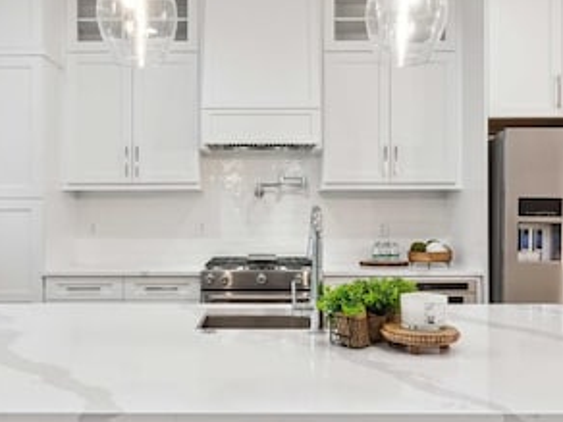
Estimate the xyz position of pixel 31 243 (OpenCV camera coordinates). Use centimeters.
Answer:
(-151, 20, 376)

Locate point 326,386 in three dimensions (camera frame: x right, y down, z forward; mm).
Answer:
(91, 358, 1280)

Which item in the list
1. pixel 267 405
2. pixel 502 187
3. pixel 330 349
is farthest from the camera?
pixel 502 187

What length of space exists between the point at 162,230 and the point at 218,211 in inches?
16.4

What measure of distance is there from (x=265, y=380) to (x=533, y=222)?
2710 mm

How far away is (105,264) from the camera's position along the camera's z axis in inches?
170

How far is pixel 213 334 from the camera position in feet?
6.01

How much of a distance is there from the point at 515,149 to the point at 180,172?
6.70 ft

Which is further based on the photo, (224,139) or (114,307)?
(224,139)

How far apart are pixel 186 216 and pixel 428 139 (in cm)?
172

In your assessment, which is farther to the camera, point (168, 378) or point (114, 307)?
point (114, 307)

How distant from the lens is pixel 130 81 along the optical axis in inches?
163

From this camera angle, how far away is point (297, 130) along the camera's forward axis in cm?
405

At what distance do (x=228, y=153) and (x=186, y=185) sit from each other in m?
0.42

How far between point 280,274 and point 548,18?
7.17 feet

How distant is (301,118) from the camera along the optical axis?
4055mm

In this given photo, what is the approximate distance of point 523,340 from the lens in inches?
69.7

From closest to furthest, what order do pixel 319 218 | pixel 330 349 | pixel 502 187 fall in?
pixel 330 349 → pixel 319 218 → pixel 502 187

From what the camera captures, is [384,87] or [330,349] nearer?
[330,349]

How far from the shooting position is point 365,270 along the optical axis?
13.1 ft

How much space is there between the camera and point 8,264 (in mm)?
3756

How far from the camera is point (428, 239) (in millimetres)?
4419

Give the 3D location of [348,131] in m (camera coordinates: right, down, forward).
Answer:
(0.43, -0.51, 4.14)
